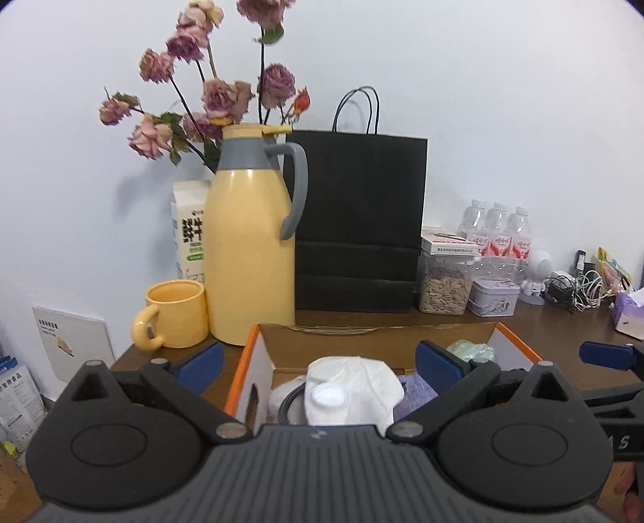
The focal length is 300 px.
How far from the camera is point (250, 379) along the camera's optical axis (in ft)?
0.882

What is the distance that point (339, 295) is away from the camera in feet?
1.801

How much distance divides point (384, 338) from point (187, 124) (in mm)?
470

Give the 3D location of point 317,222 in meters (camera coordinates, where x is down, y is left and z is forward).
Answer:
(-0.081, 0.004, 0.522)

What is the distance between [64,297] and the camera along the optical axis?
0.699m

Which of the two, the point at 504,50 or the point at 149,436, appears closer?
the point at 149,436

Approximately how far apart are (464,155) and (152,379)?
680 millimetres

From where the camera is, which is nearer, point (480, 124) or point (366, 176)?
point (366, 176)

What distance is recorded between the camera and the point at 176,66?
0.516 metres

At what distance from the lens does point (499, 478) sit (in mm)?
39

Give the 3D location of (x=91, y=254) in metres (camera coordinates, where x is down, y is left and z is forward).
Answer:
(-0.041, 0.636, 0.657)

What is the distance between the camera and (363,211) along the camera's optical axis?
512 mm

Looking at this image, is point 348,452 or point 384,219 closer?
point 348,452

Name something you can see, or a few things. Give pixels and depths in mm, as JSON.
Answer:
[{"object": "black paper bag", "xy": [358, 225], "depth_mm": 519}, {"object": "white tissue wad", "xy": [350, 386], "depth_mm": 226}, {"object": "yellow thermos jug", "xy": [250, 241], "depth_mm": 380}, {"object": "milk carton", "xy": [189, 233], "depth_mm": 457}, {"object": "yellow mug", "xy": [173, 314], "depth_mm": 379}, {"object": "open cardboard box", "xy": [258, 362], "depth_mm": 307}]

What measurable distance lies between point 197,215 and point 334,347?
0.301 m

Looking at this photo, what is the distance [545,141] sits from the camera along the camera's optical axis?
546 millimetres

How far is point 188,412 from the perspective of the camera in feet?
0.212

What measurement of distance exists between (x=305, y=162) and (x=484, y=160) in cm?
46.0
